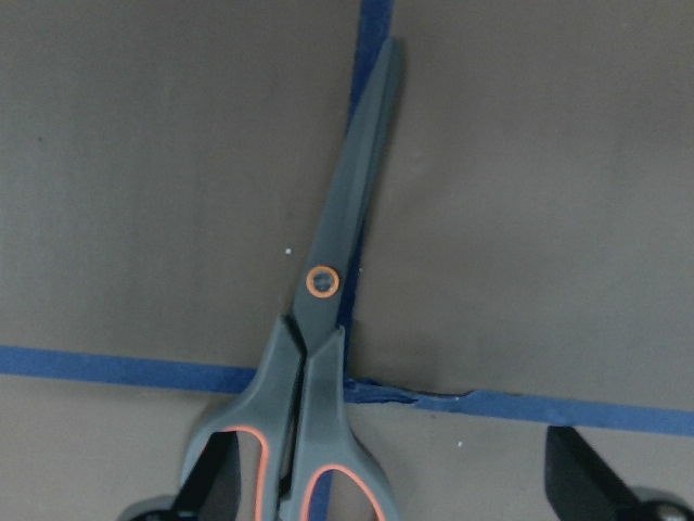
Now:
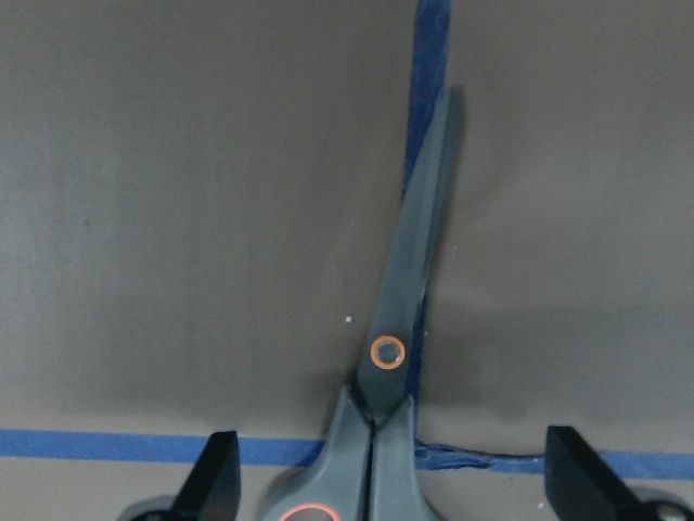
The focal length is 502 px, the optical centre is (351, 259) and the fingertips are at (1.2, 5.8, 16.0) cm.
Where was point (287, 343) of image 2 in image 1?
[228, 271]
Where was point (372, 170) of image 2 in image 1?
[317, 110]
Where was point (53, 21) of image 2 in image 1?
out of view
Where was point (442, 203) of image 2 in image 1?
[380, 150]
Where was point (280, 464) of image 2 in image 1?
[213, 389]
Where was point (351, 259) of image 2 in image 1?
[294, 192]
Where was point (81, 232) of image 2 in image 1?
[35, 150]
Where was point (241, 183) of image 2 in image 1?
[192, 111]
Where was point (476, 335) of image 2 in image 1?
[406, 274]
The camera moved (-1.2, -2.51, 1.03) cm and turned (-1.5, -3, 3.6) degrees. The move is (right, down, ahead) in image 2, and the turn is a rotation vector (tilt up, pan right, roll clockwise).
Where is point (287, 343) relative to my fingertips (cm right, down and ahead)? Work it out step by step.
Match in image 1: (228, 271)
Lens distortion: small
Without the rotation = (228, 271) rotated by (1.5, 3, -3.6) degrees = (256, 265)
Parallax in y = 265 - 343 = -78 px
Pixels from centre = 265 - 259 = 6 px
Depth = (focal length * move down - pixels from centre * move ahead) / parallax = (502 * (-2.51) - 6 * 1.03) / (-78) = (-1260.02 - 6.18) / (-78) = -1266.2 / (-78) = 16.2 cm
Right of the camera = (x - centre x) * depth / focal length = (287 - 351) * 16.2 / 502 = -2.1 cm
Down from the camera = (y - centre y) * depth / focal length = (343 - 259) * 16.2 / 502 = 2.7 cm
Offset = (right, down, depth) - fingertips = (-2.1, 2.7, 16.2) - (1.2, 5.8, 16.0) = (-3.3, -3.1, 0.2) cm
Is that point where the fingertips would close? no
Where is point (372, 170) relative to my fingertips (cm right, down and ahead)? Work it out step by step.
Match in image 1: (317, 110)
Lens distortion: small
Without the rotation = (317, 110) rotated by (1.5, 3, -3.6) degrees = (333, 98)
Parallax in y = 98 - 170 = -72 px
Pixels from centre = 98 - 259 = -161 px
Depth = (focal length * move down - pixels from centre * move ahead) / parallax = (502 * (-2.51) - (-161) * 1.03) / (-72) = (-1260.02 - (-165.83)) / (-72) = -1094.19 / (-72) = 15.2 cm
Right of the camera = (x - centre x) * depth / focal length = (372 - 351) * 15.2 / 502 = 0.6 cm
Down from the camera = (y - centre y) * depth / focal length = (170 - 259) * 15.2 / 502 = -2.7 cm
Offset = (right, down, depth) - fingertips = (0.6, -2.7, 15.2) - (1.2, 5.8, 16.0) = (-0.6, -8.5, -0.8) cm
Is that point where the fingertips would close? no
